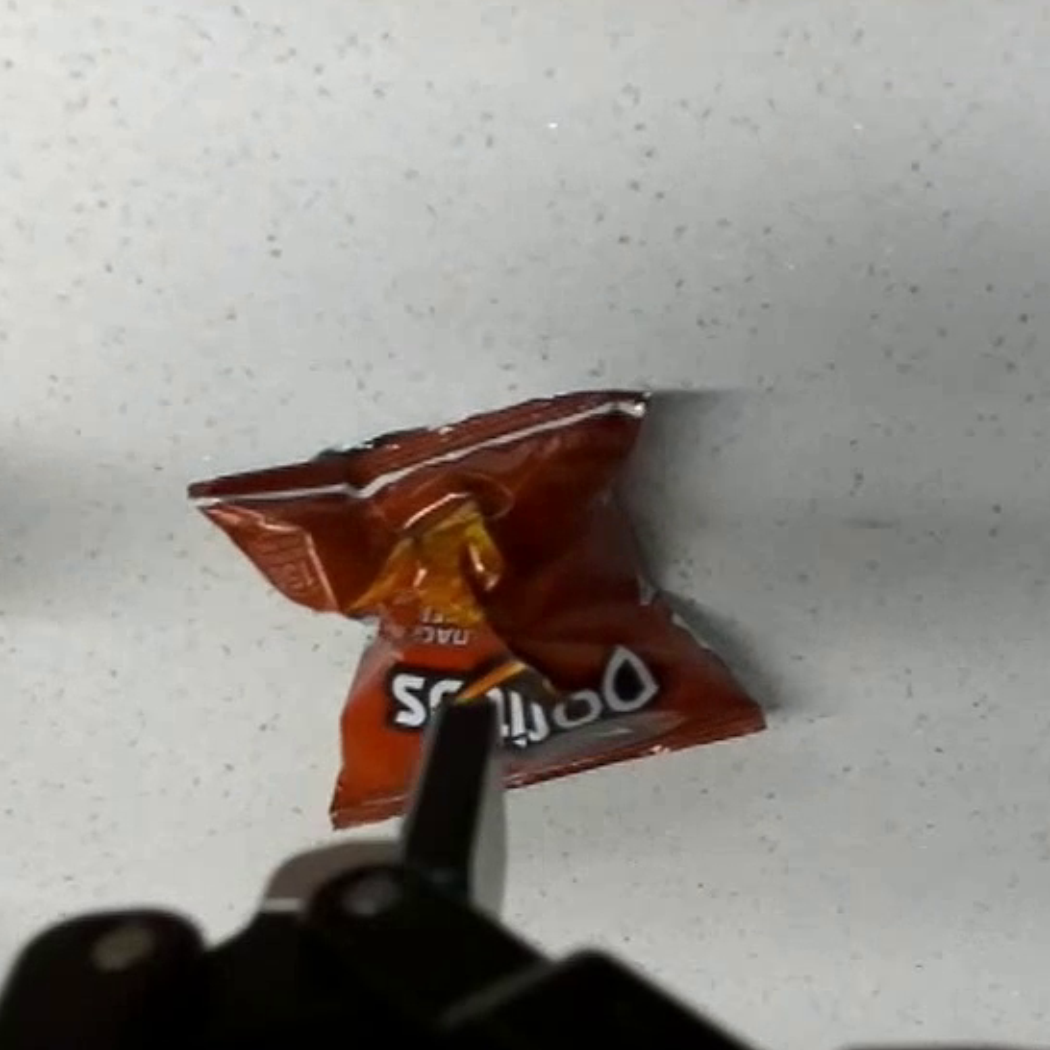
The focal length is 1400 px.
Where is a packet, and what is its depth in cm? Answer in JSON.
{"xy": [445, 531], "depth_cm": 37.6}
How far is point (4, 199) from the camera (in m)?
0.399
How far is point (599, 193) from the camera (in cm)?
40.2
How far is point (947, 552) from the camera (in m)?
0.451
